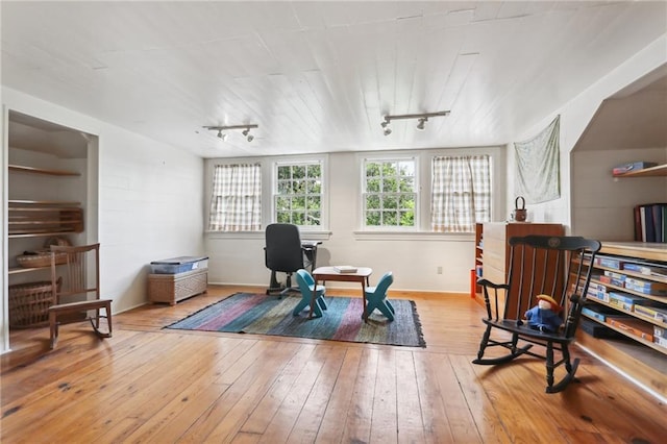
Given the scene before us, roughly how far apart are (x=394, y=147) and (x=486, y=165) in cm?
141

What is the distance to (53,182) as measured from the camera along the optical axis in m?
3.51

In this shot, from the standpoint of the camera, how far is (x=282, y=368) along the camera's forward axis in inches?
88.0

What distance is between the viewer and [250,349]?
8.40 ft

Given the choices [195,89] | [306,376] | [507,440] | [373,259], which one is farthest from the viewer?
[373,259]

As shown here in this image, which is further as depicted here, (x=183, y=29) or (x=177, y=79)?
(x=177, y=79)

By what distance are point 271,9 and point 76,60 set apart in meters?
1.58

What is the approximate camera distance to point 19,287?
3.08 metres

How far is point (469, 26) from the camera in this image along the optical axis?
1.70 meters

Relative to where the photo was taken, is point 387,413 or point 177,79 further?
point 177,79

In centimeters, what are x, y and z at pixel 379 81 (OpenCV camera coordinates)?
(37, -112, 237)

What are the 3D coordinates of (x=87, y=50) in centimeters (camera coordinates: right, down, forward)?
(-163, -113, 196)

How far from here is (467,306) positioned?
3.87 m

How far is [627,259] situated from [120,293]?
16.6 feet

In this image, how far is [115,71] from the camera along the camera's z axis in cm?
223

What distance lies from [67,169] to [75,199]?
0.41 metres

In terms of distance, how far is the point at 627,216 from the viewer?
105 inches

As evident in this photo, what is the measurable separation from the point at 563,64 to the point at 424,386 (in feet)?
8.10

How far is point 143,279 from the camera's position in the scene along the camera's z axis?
157 inches

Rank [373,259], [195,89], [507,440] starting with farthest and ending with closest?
[373,259]
[195,89]
[507,440]

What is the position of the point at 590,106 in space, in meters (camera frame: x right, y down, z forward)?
(2.15, -0.96, 2.48)

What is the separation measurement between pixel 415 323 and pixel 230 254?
134 inches

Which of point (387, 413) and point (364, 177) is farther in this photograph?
point (364, 177)
